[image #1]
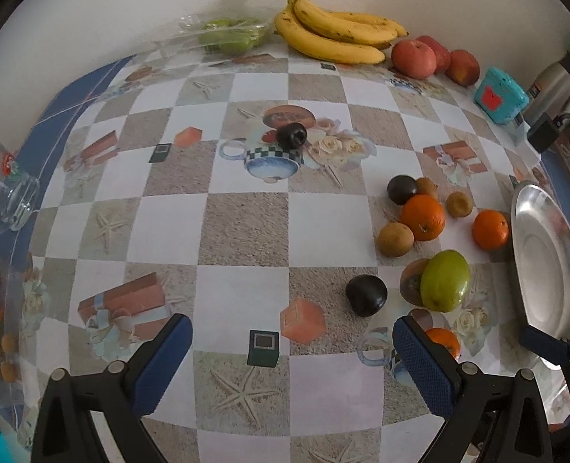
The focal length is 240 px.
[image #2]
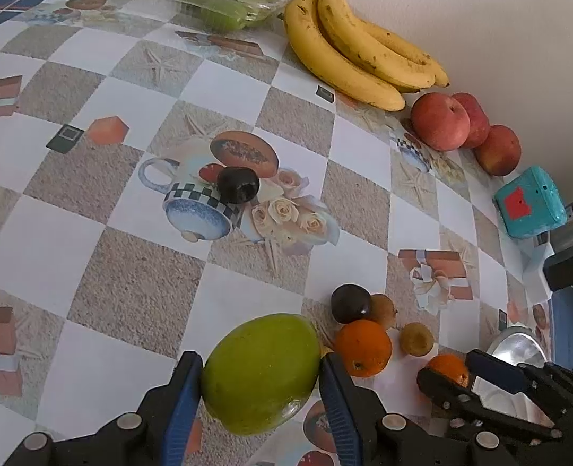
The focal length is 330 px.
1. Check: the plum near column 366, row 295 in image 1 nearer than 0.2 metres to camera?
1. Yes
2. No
1
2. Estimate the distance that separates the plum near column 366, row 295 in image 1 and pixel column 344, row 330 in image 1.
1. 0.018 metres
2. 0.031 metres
2
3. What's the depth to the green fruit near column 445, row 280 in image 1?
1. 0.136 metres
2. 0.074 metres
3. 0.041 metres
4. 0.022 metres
1
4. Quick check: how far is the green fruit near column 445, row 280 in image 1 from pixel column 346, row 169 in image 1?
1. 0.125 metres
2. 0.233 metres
1
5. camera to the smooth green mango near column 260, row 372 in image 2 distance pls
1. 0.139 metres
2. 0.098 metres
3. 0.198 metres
2
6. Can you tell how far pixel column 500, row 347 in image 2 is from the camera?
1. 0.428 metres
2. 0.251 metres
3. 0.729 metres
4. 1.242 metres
2
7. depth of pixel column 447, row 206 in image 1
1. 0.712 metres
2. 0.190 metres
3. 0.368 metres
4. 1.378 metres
2
